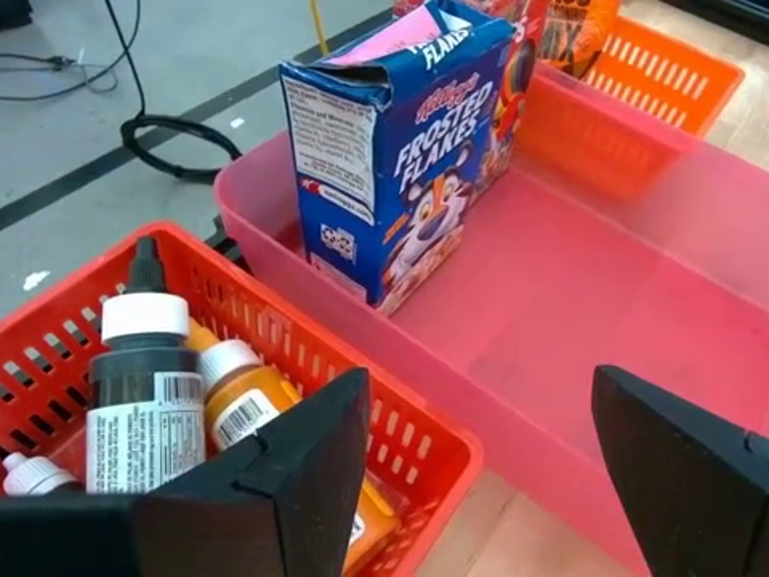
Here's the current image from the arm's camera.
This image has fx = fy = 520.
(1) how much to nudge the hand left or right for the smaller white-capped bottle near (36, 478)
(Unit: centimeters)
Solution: Roughly 14.4 centimeters to the left for the smaller white-capped bottle near (36, 478).
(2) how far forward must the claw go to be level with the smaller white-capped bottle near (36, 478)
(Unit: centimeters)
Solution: Close to 4.5 centimeters.
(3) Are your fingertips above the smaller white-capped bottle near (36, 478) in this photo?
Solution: Yes.
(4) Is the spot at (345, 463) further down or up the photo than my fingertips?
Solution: In the photo, the spot at (345, 463) appears further down.
